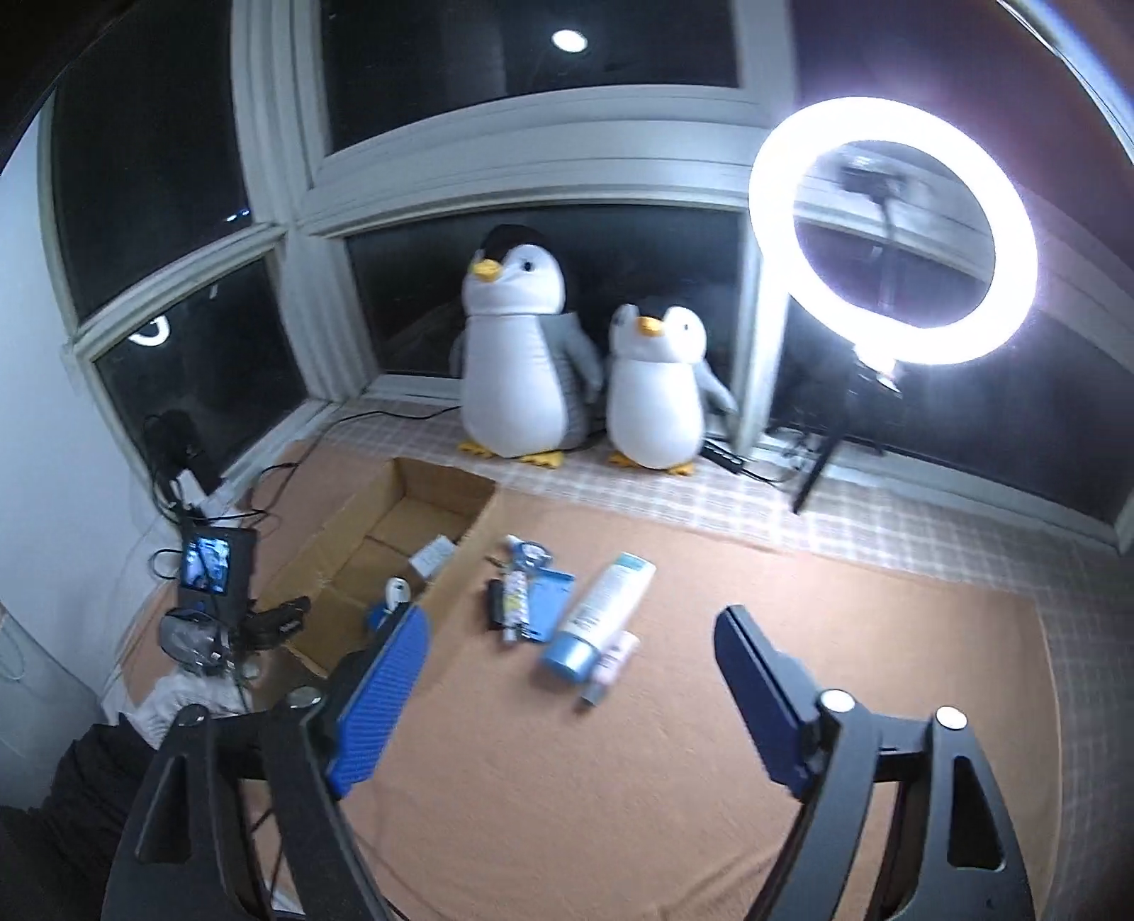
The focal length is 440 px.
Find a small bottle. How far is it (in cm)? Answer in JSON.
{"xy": [612, 599], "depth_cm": 38.7}
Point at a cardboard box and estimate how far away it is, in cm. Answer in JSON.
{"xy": [415, 503], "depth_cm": 53.2}
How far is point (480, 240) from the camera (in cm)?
54.4
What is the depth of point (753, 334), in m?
0.456
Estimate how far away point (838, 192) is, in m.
0.293
